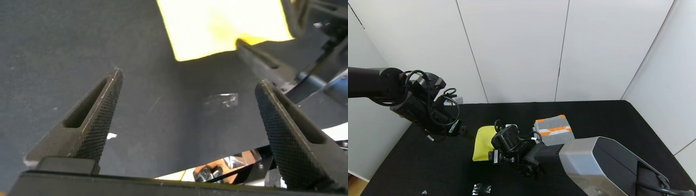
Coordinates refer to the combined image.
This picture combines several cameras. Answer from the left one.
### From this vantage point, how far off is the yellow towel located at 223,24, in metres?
~0.228 metres

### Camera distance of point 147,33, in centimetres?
~22.0 centimetres

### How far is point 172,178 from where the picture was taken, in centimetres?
~36.8 centimetres

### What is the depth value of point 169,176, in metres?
~0.362 metres

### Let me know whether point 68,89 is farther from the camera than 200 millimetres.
Yep

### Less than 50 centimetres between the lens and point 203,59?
Yep

